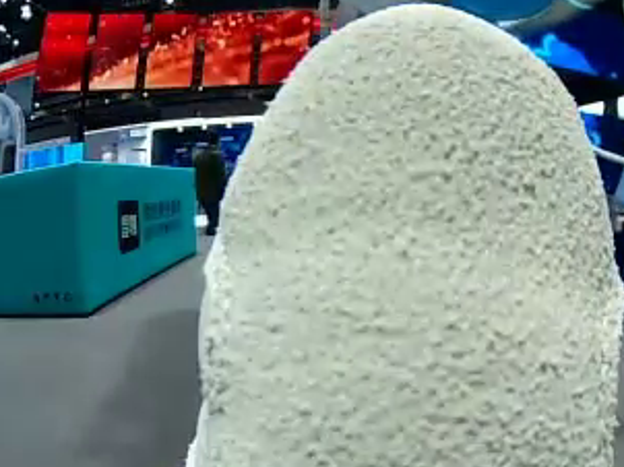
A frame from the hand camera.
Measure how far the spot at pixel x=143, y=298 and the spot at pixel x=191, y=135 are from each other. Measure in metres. approx 5.102 metres
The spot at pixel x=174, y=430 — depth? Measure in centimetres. Around 18.5 centimetres.
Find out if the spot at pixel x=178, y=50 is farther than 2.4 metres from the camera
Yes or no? yes
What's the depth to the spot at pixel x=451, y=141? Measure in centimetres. It's 5.4 centimetres away.
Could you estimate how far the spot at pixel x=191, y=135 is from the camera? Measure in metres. Around 5.190 metres.
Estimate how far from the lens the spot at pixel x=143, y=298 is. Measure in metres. It's about 0.437 metres away.
